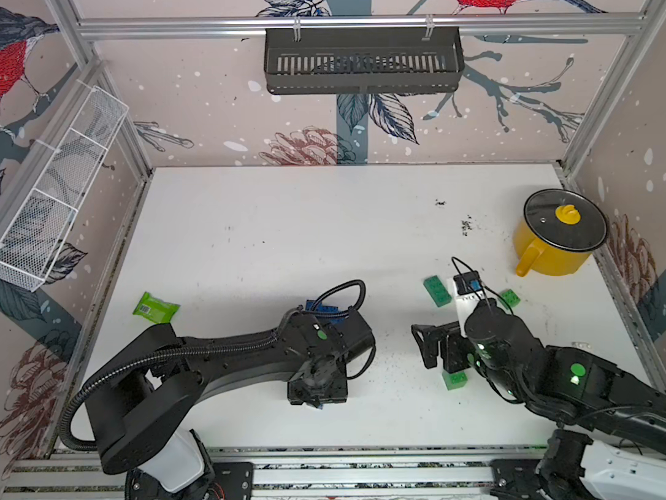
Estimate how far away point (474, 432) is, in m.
0.805
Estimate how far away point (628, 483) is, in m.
0.583
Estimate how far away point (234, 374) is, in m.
0.497
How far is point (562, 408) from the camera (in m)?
0.511
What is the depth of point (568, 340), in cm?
92.5
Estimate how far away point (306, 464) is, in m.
0.778
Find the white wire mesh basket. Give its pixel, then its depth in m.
(32, 242), 0.812 m
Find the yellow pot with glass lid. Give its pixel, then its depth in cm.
(558, 230), 95.8 cm
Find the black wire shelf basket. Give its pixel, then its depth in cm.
(299, 61), 95.4 cm
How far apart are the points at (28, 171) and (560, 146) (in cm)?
123.4
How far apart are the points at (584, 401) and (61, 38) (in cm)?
111.3
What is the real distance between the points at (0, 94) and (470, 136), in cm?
103.7
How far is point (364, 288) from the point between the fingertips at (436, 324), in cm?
13.9
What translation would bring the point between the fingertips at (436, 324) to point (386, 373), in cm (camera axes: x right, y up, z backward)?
-7.2, -12.6, -10.8
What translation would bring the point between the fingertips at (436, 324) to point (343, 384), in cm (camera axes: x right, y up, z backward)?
-16.0, -10.0, 1.0
